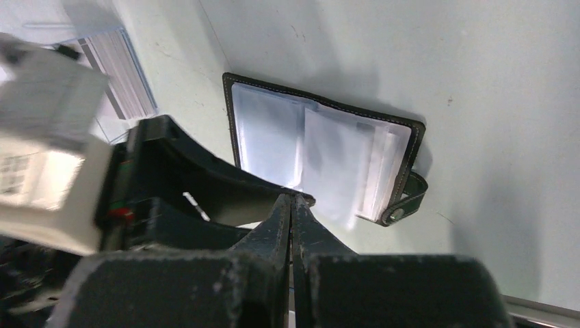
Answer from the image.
How far back from the surface at x=50, y=117 is the surface at x=535, y=265 along the optical axis?
Answer:
Approximately 12.0 cm.
distance from camera to the surface at x=565, y=280?
Answer:
Estimated at 20.3 cm.
Now find how far the surface at x=126, y=226 is from the surface at x=81, y=251.
Answer:
Straight line: 2.0 cm.
Find the distance between the surface at x=449, y=122 and the camera.
Answer:
17.9 cm from the camera.
hey which is further back, the surface at x=81, y=251 or the surface at x=508, y=39
Answer:
The farther one is the surface at x=508, y=39.
Distance between the surface at x=565, y=280 and the surface at x=449, y=122 please
Answer:
It's about 14.4 cm.
